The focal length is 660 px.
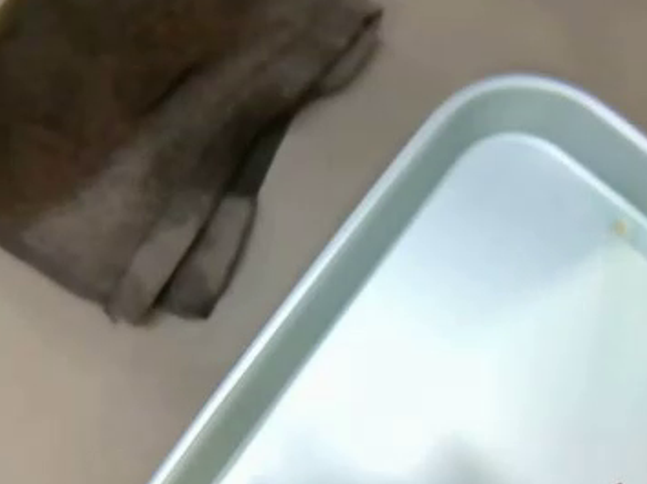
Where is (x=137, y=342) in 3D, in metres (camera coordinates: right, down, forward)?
(-0.072, 0.037, 0.249)

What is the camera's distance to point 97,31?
0.900 feet

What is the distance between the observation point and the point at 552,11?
295 millimetres

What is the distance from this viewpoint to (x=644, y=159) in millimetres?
251

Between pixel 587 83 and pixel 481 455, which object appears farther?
pixel 587 83

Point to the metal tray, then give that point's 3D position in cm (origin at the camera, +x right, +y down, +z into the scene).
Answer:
(357, 284), at (1.2, 1.6, 24.9)

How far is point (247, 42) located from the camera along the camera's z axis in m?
0.265

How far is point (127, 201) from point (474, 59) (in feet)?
0.523

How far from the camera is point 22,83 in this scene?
26.7 cm

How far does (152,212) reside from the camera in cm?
24.2

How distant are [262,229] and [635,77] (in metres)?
0.187

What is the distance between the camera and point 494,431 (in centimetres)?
24.1

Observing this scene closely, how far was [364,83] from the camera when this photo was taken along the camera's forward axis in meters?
0.280

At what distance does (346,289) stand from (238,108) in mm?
79

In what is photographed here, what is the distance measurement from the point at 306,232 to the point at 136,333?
7.7cm

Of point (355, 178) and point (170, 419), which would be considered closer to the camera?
point (170, 419)

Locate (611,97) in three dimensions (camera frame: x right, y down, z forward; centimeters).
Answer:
(13.0, -6.9, 28.3)

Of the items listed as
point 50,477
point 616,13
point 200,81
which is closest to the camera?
point 50,477
